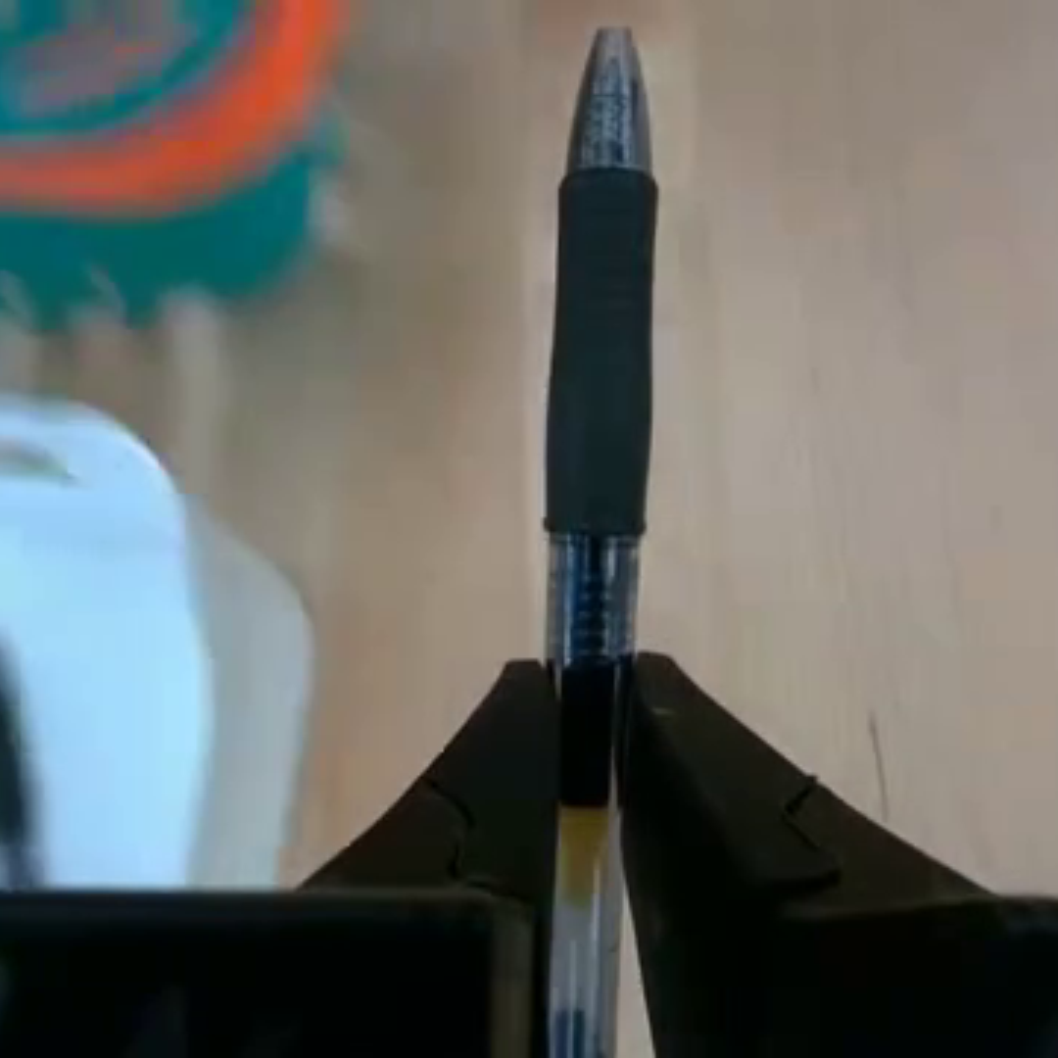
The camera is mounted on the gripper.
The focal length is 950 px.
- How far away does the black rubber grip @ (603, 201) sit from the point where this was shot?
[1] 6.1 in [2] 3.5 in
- [2]
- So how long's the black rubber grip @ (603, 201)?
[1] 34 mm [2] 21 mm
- [1]
